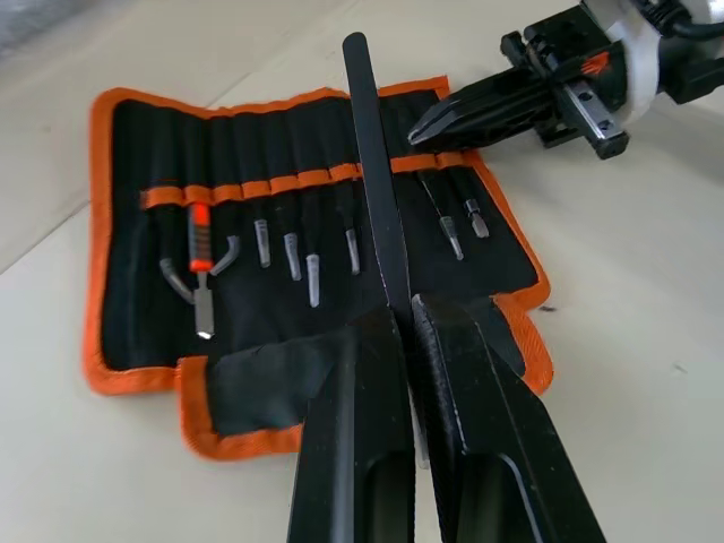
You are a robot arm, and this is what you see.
the surface at (x=227, y=472) range from camera ... 180 mm.
the surface at (x=140, y=227) / the surface at (x=152, y=204) distance ... 14 mm.
range to the surface at (x=152, y=204) ... 228 mm.
estimated depth of the surface at (x=69, y=294) ... 219 mm.
further back: the surface at (x=140, y=227) or the surface at (x=83, y=364) ... The surface at (x=140, y=227).
the surface at (x=544, y=109) depth (from camera) ... 243 mm.
